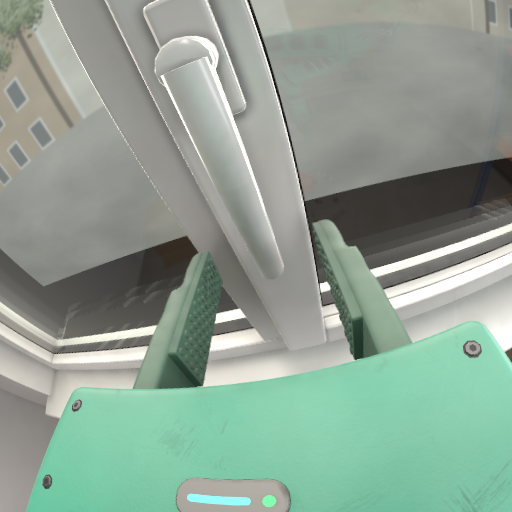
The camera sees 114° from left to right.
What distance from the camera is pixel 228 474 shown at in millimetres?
31

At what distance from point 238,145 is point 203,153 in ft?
0.04

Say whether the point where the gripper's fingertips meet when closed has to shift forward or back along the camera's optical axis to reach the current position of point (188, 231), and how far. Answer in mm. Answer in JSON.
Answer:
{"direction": "forward", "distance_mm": 63}

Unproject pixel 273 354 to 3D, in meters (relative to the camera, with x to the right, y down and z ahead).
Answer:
(0.031, 0.177, 0.438)

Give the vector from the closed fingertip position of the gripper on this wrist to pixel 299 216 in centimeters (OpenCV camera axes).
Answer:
(2.6, -2.3, 3.3)

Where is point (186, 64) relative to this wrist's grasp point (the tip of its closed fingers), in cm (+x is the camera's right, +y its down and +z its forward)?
(-2.7, -5.4, -8.4)

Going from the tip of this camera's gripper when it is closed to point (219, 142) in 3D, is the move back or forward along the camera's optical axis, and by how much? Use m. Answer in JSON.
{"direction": "back", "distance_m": 0.064}

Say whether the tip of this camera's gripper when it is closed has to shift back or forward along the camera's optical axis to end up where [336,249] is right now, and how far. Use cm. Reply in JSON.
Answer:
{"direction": "back", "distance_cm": 4.6}

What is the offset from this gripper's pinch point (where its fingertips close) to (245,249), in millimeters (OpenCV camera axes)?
(-13, 0, 54)

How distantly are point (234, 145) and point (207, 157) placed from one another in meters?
0.01

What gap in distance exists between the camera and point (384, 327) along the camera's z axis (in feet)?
0.20

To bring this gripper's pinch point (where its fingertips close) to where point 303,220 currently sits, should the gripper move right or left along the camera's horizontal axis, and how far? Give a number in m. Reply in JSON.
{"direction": "right", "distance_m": 0.030}

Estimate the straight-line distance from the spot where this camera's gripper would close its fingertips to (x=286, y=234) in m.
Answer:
0.05

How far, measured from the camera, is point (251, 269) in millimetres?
220

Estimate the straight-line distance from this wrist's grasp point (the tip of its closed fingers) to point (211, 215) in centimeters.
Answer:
7.2

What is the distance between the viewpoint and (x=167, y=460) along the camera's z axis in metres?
0.04

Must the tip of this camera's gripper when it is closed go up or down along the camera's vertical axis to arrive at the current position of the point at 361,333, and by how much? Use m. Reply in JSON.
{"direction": "down", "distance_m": 0.029}

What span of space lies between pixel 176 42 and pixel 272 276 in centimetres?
12.5

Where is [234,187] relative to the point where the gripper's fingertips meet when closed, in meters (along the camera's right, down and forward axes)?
(-0.013, -0.021, -0.049)

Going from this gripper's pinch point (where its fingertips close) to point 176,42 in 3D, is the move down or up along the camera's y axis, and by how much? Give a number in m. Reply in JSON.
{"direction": "up", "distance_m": 0.062}
